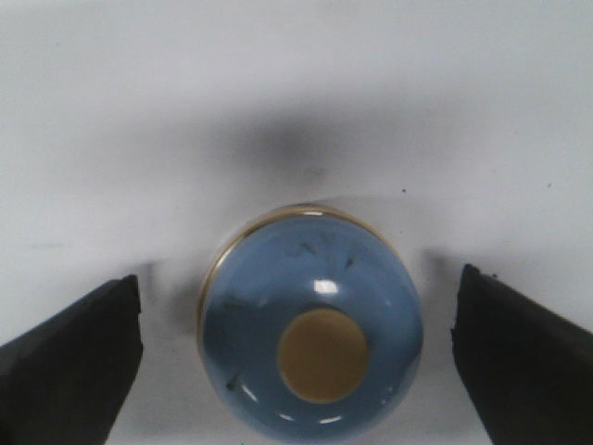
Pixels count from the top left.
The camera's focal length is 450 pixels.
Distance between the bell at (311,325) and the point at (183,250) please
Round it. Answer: Estimated: 0.06 metres.
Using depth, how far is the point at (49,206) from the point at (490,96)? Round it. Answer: I'd say 0.14 metres.
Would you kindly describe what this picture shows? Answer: A shiny, round blue object with a brownish circle on it sits on a pale surface between two dark gripper fingers.
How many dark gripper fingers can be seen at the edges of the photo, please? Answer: Two gripper fingers.
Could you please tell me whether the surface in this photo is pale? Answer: Yes, the surface is a pale greyish white.
